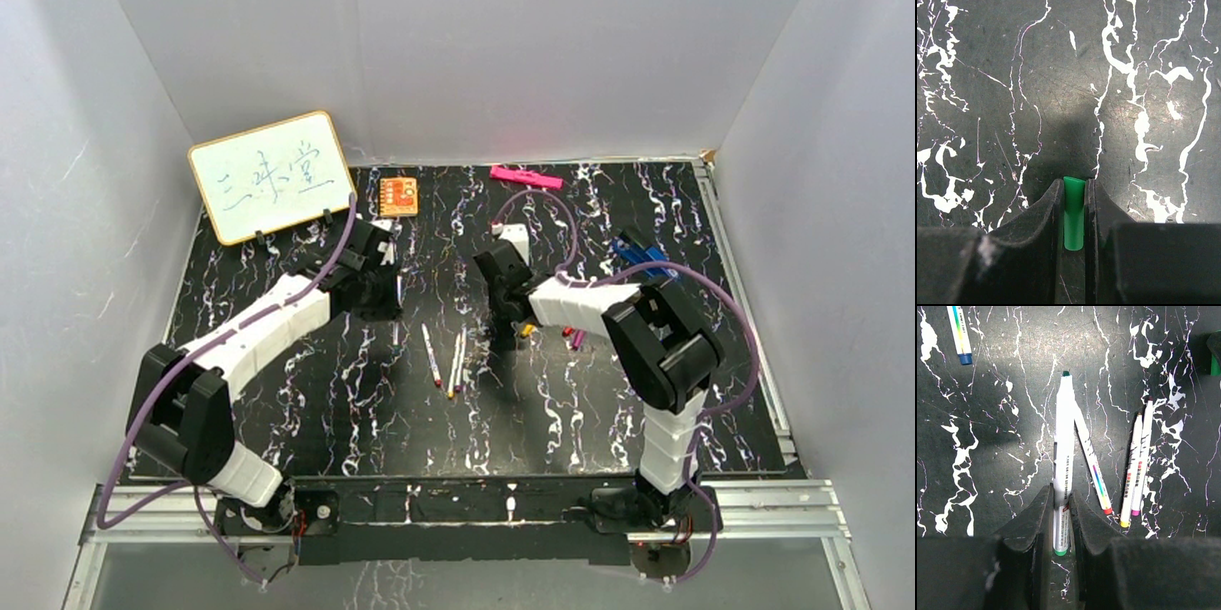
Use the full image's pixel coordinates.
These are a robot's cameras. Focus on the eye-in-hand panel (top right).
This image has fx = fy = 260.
Q1. camera to pixel column 1145, row 140 distance pls
(Unit: cm) A rough figure will do.
A1. 15 cm

Q2. Estimate the distance that separates the green cap @ column 1072, row 212 and pixel column 1145, row 140. (Unit: cm) A rough figure will do.
A2. 6 cm

Q3. How far is the green cap @ column 1072, row 212 from where the picture was taken? (Unit: cm) A rough figure will do.
A3. 15 cm

Q4. How far is pixel column 1152, row 44 from where the picture was taken? (Unit: cm) A rough figure will do.
A4. 14 cm

Q5. What's the as-the-crow-flies distance from pixel column 961, row 45 to pixel column 1208, row 104? (Unit: cm) A rough figure will do.
A5. 14 cm

